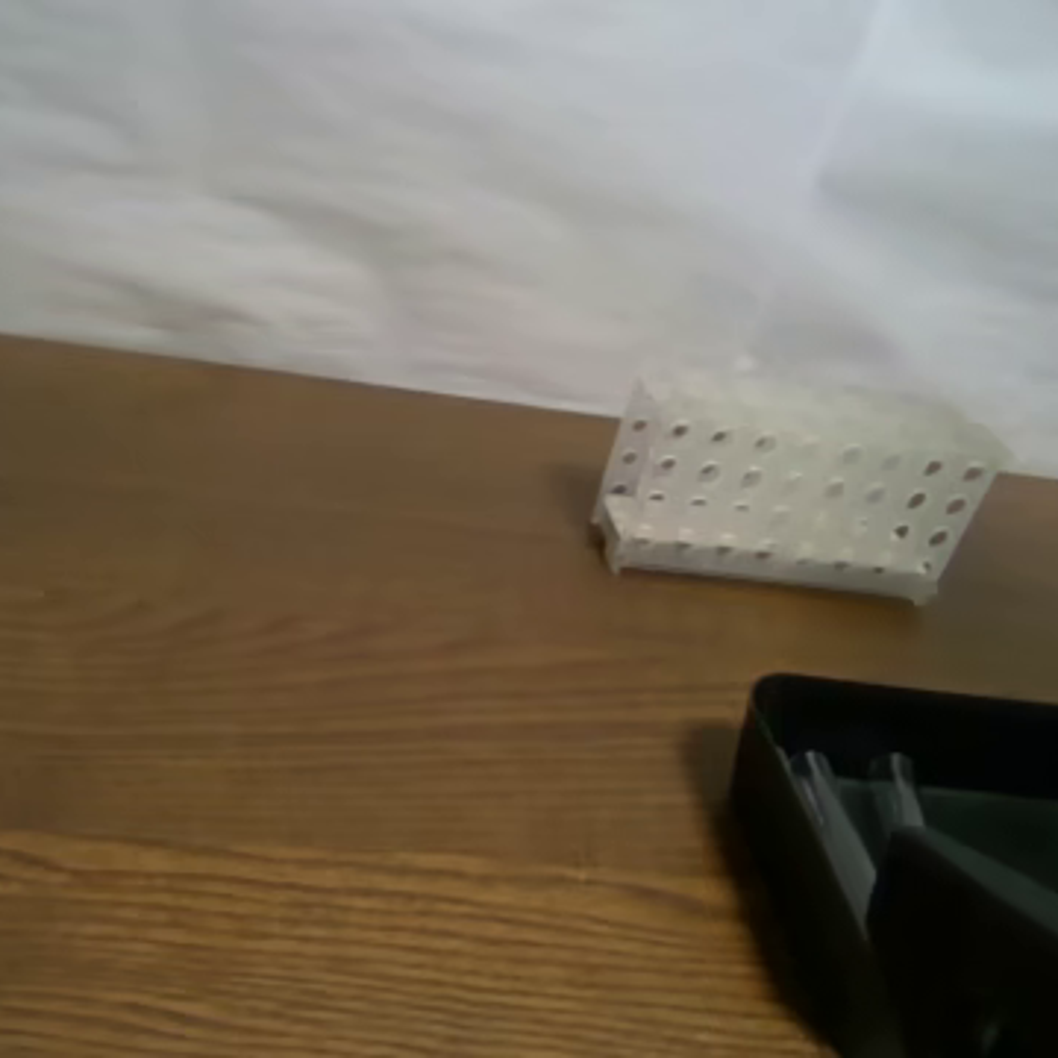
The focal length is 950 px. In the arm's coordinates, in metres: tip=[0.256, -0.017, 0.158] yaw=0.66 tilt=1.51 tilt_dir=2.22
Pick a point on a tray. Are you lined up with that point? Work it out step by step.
Tray: pixel (792, 809)
Where the gripper would land if lowered straight down: below the picture
Error right in the picture ≈ 0.143 m
Error up in the picture ≈ 0.156 m
Picture right, in the arm's axes = (cos(yaw), sin(yaw)) = (cos(0.66), sin(0.66)) = (0.790, 0.613)
Picture up, in the arm's axes = (-sin(yaw), cos(yaw)) = (-0.613, 0.790)
Move = error right · picture right + error up · picture up = 0.143 · (0.790, 0.613) + 0.156 · (-0.613, 0.790) = (0.017, 0.211) m
Goal = tip + move = (0.256, -0.017) + (0.017, 0.211) = (0.273, 0.194) m
Distance to move = √(0.017² + 0.211²) = 0.212 m
Lined up (within 0.02 m)? 0.212 ≥ 0.02, so no
